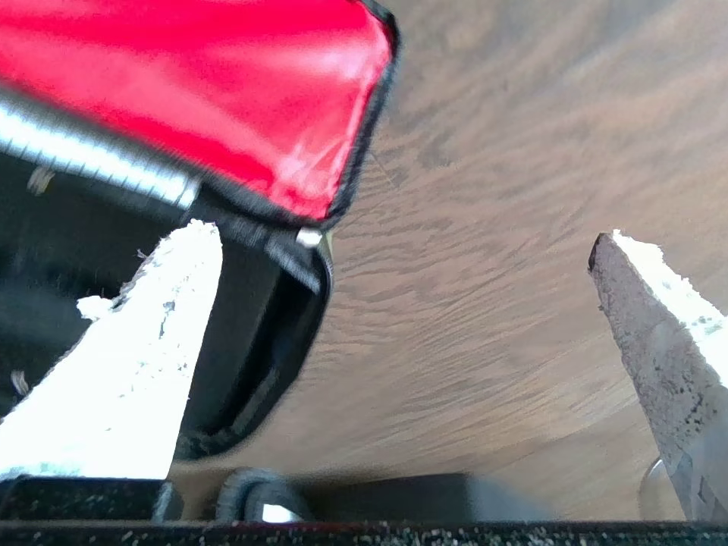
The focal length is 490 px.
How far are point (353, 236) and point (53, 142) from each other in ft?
0.788

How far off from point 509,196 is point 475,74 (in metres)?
0.107

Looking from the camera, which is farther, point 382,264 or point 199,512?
point 199,512

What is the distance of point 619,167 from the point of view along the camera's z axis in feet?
1.364

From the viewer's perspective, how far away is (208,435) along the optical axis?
0.339 m

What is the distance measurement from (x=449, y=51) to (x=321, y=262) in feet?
0.664

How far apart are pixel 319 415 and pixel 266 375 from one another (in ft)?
0.779

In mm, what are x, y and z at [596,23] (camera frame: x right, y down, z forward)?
(172, -185, 360)

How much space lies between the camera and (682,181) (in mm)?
425

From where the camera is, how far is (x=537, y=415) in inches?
22.54

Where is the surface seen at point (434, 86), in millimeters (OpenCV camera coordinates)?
(55, -143, 377)

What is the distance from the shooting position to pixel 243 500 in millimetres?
558

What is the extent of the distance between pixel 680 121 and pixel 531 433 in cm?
37.6

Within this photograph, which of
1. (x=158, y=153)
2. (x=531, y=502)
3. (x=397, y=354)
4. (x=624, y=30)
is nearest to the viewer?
(x=158, y=153)

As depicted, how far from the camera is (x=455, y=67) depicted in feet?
1.217

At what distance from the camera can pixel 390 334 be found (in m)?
0.484

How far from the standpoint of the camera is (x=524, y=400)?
55.5 centimetres

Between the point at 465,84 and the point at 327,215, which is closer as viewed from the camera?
the point at 327,215

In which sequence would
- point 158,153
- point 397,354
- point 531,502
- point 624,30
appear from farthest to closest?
point 531,502, point 397,354, point 624,30, point 158,153

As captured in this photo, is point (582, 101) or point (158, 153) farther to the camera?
point (582, 101)

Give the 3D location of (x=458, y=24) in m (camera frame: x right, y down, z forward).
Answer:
(0.069, -0.181, 0.357)

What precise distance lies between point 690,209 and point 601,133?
12.1 cm

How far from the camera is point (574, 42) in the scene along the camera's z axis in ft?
1.201
